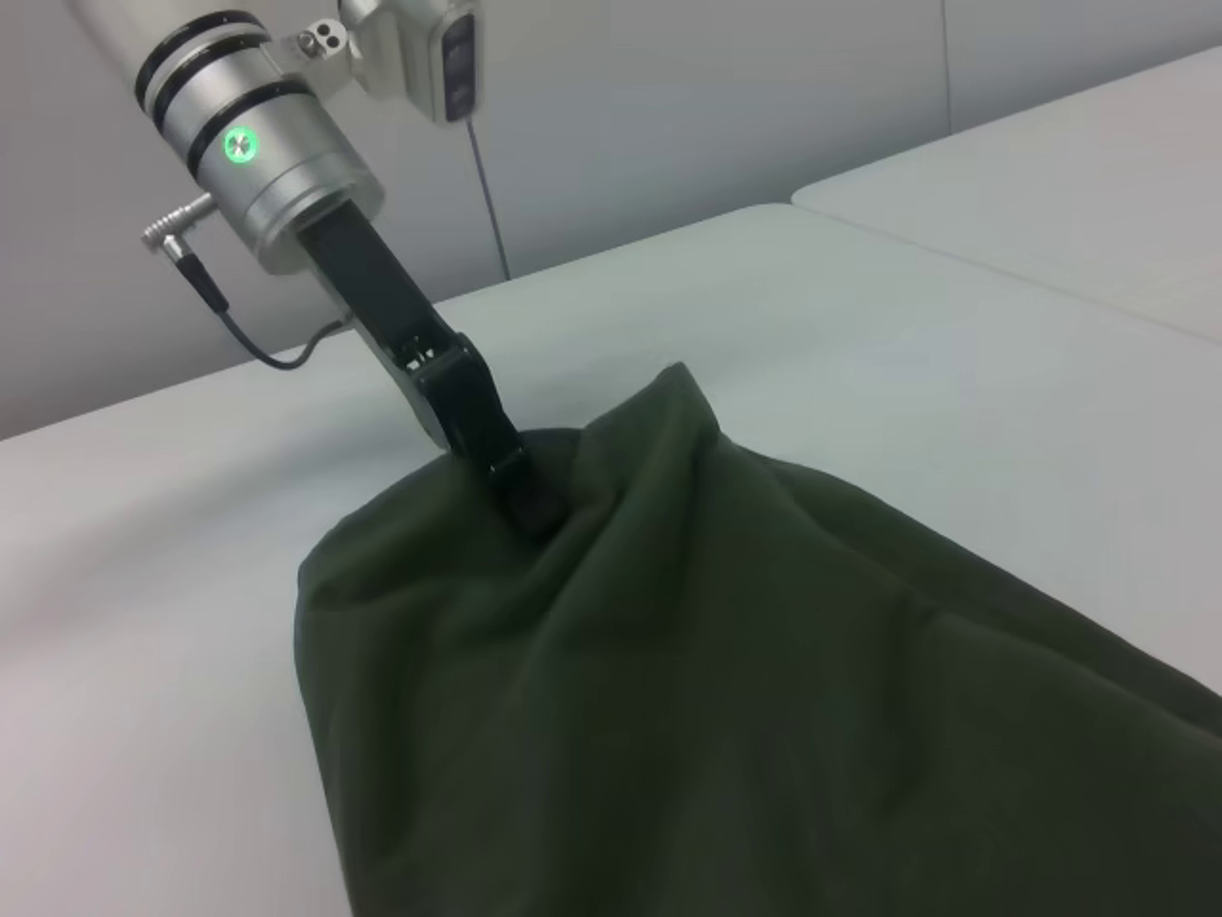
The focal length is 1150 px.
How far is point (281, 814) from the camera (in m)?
0.385
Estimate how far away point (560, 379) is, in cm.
66.9
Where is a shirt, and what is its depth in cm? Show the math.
Pixel: (764, 667)
Edge pixels: (294, 640), (1123, 640)
Size in the image = 1123 − 294 = 829 px
Physical size ≈ 30.1 cm
Distance from the camera = focal length × physical size ÷ size in the image = 1150 × 30.1 ÷ 829 = 41.8 cm
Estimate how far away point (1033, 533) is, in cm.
43.4
